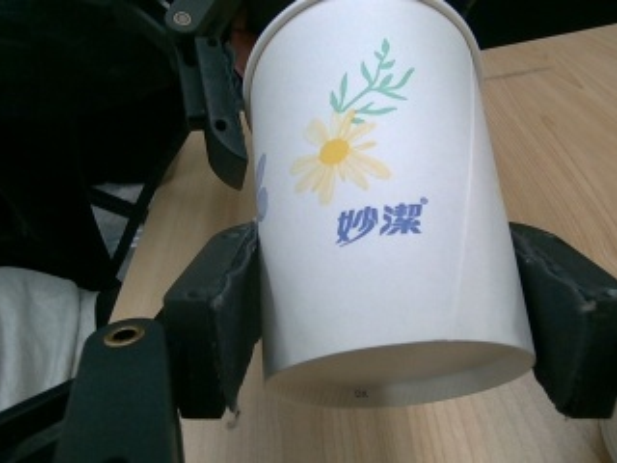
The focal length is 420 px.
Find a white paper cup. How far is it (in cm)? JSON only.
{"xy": [396, 323], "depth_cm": 6.5}
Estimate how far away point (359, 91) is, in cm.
8.0
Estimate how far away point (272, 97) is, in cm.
9.0
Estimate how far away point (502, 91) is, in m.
0.405
